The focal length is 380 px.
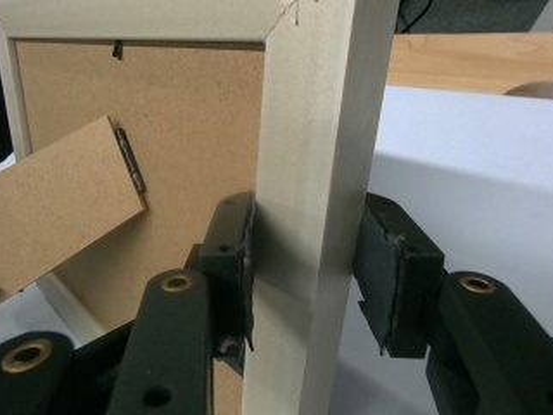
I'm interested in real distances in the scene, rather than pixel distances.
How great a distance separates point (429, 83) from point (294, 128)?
271 millimetres

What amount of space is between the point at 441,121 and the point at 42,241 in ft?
0.81

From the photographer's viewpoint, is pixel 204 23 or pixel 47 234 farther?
pixel 47 234

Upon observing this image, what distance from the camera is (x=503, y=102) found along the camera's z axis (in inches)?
9.70

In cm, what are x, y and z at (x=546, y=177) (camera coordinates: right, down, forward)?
(14.5, -1.6, 20.4)

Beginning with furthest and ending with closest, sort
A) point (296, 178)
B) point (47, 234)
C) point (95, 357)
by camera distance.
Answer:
point (47, 234), point (296, 178), point (95, 357)

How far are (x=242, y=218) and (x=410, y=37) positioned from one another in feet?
1.14

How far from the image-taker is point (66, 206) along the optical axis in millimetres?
165

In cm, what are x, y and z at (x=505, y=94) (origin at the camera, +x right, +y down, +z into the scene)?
(16.7, -8.2, 27.6)

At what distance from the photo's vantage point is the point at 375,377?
6.82 inches

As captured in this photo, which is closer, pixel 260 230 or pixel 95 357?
pixel 95 357

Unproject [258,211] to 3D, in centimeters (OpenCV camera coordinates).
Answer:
(-0.5, 0.1, 9.6)

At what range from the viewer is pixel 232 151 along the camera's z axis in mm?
118

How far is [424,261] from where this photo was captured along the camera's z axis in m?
0.07

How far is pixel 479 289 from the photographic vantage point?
6.9cm

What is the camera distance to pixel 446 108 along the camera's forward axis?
262mm

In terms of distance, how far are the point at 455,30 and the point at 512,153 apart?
135.2 centimetres

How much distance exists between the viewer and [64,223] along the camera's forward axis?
16.4cm

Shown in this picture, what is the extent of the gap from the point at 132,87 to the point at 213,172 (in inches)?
2.73

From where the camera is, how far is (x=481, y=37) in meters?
0.32

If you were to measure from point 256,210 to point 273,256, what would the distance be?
0.042ft

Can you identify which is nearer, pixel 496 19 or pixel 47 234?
pixel 47 234

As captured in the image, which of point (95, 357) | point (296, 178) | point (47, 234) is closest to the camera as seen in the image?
point (95, 357)
